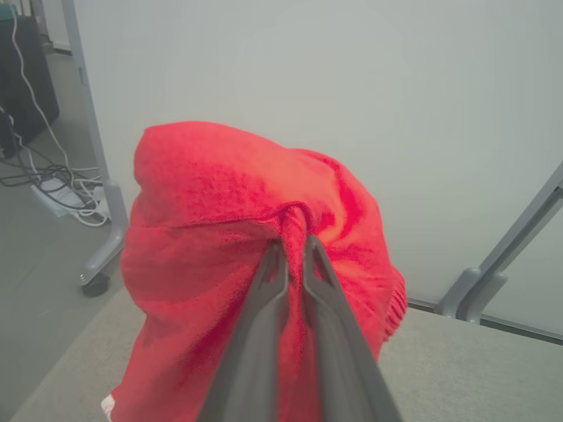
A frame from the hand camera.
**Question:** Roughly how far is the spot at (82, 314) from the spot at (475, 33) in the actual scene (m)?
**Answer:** 1.056

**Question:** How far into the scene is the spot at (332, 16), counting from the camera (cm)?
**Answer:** 46.4

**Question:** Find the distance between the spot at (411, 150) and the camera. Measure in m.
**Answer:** 0.562

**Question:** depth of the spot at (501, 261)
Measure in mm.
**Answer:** 673

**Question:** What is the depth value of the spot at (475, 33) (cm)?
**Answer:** 43.2

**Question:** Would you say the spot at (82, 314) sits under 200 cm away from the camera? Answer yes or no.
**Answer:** Yes.

